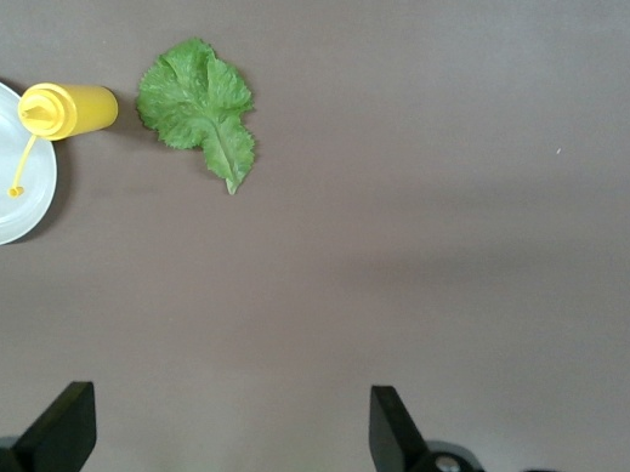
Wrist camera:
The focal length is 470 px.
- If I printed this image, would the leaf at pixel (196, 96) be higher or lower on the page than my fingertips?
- higher
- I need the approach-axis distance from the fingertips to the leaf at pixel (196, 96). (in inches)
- 14.6 in
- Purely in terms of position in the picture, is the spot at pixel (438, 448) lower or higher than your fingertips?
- lower
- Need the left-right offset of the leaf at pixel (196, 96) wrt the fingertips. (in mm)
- left: 64 mm
